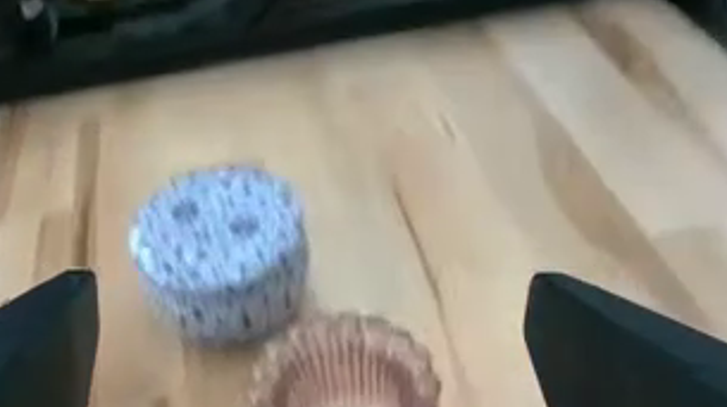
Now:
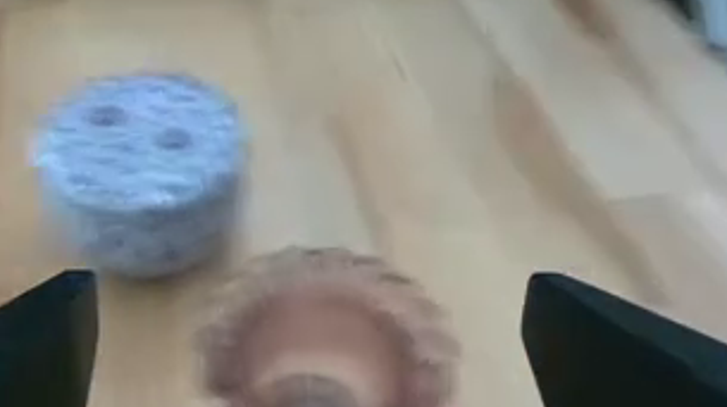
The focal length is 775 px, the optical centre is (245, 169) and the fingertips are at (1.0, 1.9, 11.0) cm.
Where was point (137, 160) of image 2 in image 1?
[211, 245]
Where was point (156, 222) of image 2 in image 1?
[230, 297]
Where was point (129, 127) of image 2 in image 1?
[204, 217]
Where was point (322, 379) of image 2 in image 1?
out of view
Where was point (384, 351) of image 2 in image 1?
[393, 386]
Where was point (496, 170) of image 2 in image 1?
[545, 218]
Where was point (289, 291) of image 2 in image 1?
[316, 347]
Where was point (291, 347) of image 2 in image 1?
[324, 393]
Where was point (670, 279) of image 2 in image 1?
[719, 311]
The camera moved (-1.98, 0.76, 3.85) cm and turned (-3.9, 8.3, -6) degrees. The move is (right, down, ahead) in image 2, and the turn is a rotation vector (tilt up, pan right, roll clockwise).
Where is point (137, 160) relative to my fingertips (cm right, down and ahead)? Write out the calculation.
In image 1: (211, 245)
Lens distortion: small
Without the rotation = (211, 245) rotated by (3.9, -8.3, 6) degrees = (92, 183)
Shift in x = 92 - 137 = -45 px
Pixels from centre = 92 - 245 = -153 px
Depth = (focal length * move right - pixels from centre * move ahead) / shift = (775 * (-1.98) - (-153) * 3.85) / (-45) = (-1534.5 - (-589.05)) / (-45) = -945.45 / (-45) = 21.0 cm
Right of the camera = (x - centre x) * depth / focal length = (137 - 245) * 21.0 / 775 = -2.9 cm
Down from the camera = (y - centre y) * depth / focal length = (160 - 169) * 21.0 / 775 = -0.2 cm
Offset = (right, down, depth) - fingertips = (-2.9, -0.2, 21.0) - (1.0, 1.9, 11.0) = (-3.9, -2.1, 10.0) cm
Between the fingers? no
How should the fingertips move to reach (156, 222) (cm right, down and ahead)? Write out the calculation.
In image 1: (230, 297)
Lens distortion: small
Without the rotation = (230, 297) rotated by (3.9, -8.3, 6) degrees = (107, 237)
Shift in x = 107 - 156 = -49 px
Pixels from centre = 107 - 245 = -138 px
Depth = (focal length * move right - pixels from centre * move ahead) / shift = (775 * (-1.98) - (-138) * 3.85) / (-49) = (-1534.5 - (-531.3)) / (-49) = -1003.2 / (-49) = 20.5 cm
Right of the camera = (x - centre x) * depth / focal length = (156 - 245) * 20.5 / 775 = -2.4 cm
Down from the camera = (y - centre y) * depth / focal length = (222 - 169) * 20.5 / 775 = 1.4 cm
Offset = (right, down, depth) - fingertips = (-2.4, 1.4, 20.5) - (1.0, 1.9, 11.0) = (-3.4, -0.5, 9.5) cm
Between the fingers? no
